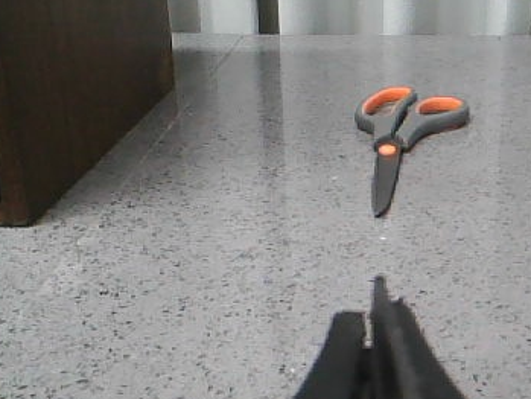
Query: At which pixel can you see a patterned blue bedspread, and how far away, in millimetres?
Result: not in view
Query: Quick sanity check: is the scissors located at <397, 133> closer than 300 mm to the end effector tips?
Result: no
